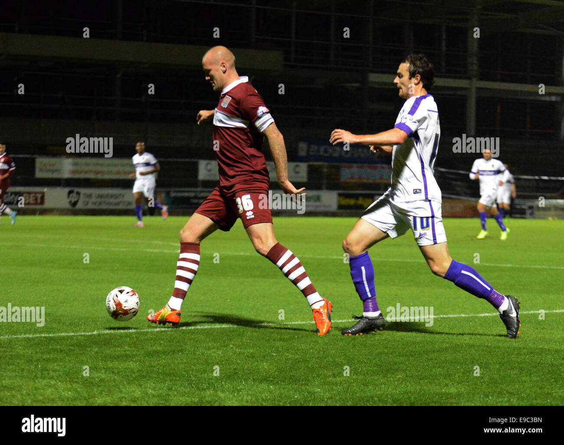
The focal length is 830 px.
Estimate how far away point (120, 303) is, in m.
6.852
